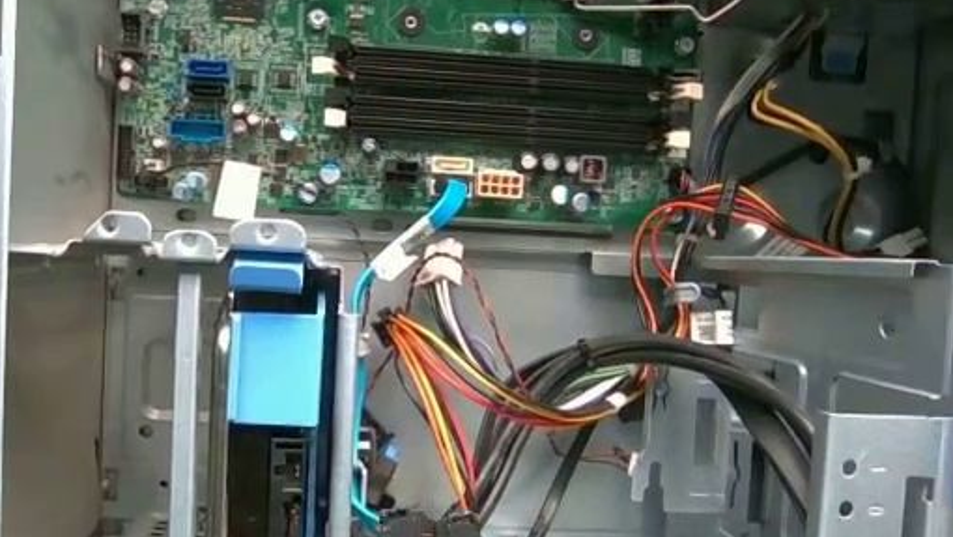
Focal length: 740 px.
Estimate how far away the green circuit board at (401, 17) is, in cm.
31.7
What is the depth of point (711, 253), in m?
0.303
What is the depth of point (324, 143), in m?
0.315
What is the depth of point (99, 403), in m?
0.320
